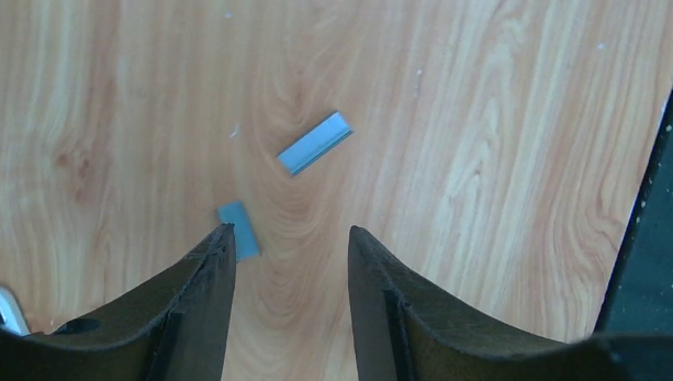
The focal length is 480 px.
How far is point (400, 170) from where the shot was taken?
0.232m

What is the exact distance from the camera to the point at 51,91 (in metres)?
0.210

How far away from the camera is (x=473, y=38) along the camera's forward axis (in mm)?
220

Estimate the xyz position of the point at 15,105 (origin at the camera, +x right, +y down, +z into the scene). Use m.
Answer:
(-0.152, -0.040, 0.210)

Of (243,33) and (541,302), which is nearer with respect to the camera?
(243,33)

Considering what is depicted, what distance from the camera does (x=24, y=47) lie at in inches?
8.07

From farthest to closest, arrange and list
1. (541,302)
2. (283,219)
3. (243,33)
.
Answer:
(541,302)
(283,219)
(243,33)

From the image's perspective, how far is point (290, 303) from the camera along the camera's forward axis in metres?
0.244

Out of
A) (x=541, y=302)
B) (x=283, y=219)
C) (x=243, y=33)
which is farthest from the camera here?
(x=541, y=302)

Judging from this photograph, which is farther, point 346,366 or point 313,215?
point 346,366

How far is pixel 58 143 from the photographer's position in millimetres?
216

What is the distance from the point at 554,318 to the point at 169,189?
207 mm

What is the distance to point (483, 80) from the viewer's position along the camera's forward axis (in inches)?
8.86

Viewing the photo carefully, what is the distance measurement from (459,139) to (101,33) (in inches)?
6.84

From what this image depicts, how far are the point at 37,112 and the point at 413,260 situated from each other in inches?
7.72

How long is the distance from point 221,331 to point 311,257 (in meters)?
0.124

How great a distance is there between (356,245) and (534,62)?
0.481ft

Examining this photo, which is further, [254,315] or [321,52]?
[254,315]

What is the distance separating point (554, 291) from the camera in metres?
0.252

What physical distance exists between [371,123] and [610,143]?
115 mm

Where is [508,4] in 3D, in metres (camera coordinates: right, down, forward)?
(0.077, -0.084, 0.218)

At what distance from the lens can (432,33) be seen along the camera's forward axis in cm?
21.8

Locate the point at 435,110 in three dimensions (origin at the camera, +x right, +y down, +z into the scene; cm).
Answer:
(4.6, -3.8, 22.6)
